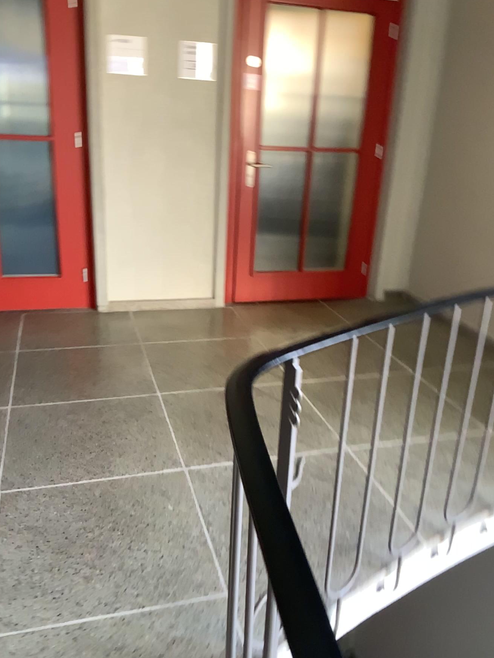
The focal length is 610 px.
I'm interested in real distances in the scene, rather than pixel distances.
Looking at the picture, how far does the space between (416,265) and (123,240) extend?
221cm

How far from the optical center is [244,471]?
34.4 inches

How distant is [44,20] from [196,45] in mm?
888

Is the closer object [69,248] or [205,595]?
[205,595]

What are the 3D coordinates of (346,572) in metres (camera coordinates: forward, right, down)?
(1.88, 0.31, 0.76)

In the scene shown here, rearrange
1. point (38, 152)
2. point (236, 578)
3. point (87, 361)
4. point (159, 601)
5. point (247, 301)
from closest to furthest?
point (236, 578) → point (159, 601) → point (87, 361) → point (38, 152) → point (247, 301)

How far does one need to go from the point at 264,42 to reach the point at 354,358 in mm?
2528

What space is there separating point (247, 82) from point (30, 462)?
2772mm

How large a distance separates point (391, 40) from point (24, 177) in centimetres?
257

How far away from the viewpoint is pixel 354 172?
14.9 ft

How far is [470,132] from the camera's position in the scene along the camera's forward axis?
3.98 m

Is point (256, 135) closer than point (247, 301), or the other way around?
point (256, 135)

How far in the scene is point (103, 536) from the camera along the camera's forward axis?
2.03 meters

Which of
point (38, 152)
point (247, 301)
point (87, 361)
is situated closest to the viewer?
point (87, 361)

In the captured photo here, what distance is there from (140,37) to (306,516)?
295 cm

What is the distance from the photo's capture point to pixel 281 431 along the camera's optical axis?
4.53 feet

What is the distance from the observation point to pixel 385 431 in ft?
8.93

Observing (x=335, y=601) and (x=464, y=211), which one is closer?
(x=335, y=601)

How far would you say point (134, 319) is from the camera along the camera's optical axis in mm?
4023

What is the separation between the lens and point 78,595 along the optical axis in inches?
70.4

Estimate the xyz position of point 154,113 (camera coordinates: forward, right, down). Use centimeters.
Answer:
(382, -58, -135)

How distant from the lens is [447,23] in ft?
13.5

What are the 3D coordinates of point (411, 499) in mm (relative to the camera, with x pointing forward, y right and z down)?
(2392, 653, 678)
